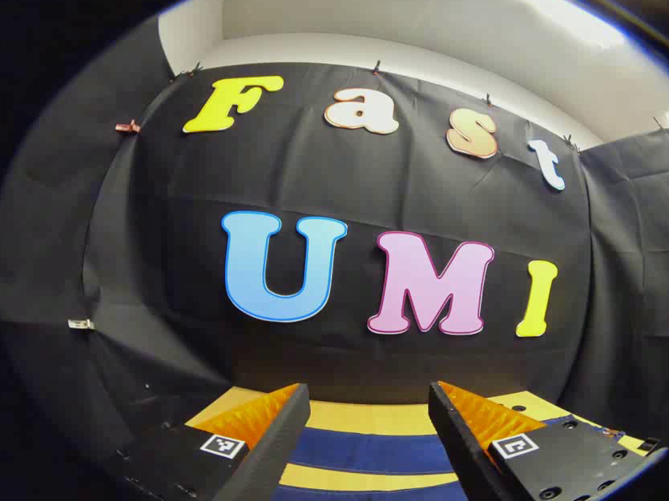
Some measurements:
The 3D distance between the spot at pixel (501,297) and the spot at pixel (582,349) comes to 590mm.
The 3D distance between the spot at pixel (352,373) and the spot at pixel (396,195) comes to 612mm.
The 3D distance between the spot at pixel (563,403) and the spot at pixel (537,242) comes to 853mm.
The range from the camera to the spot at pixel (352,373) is 681mm.
